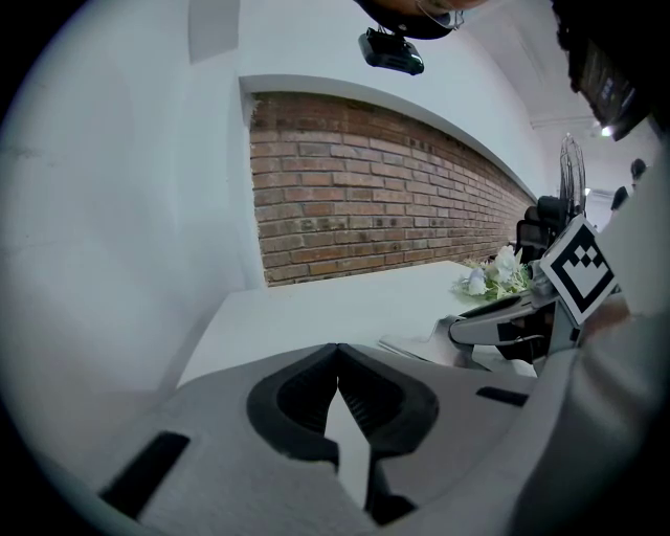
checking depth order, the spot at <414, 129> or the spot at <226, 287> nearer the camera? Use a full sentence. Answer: The spot at <414, 129> and the spot at <226, 287> differ in depth, and the closer of them is the spot at <226, 287>.
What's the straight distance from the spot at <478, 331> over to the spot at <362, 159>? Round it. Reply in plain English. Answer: Straight-line distance, the spot at <478, 331> to the spot at <362, 159>: 69 centimeters.
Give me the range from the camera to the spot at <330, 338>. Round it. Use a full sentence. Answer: The depth of the spot at <330, 338> is 24 centimeters.
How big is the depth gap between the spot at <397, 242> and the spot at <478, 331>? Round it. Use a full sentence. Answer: Behind the spot at <478, 331>, at a greater camera distance, sits the spot at <397, 242>, by 62 centimeters.
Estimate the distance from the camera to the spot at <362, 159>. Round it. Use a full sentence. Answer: The estimated depth of the spot at <362, 159> from the camera is 58 centimeters.
